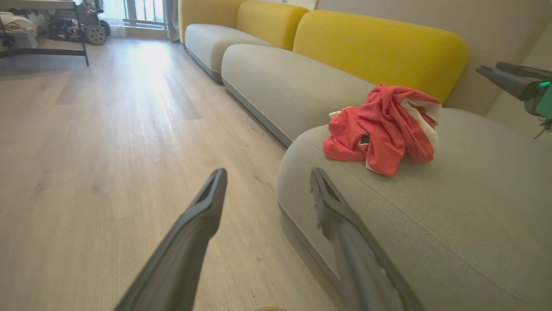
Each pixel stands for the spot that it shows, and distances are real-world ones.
The distance separating the spot at pixel (264, 190) and the spot at pixel (280, 74) is roughly 58 centimeters.
The distance separating the spot at pixel (275, 291) and the spot at pixel (349, 121) is roughly 46 centimeters.
The distance separating the spot at pixel (169, 21) and the spot at pixel (192, 117) is roughly 252 centimeters.
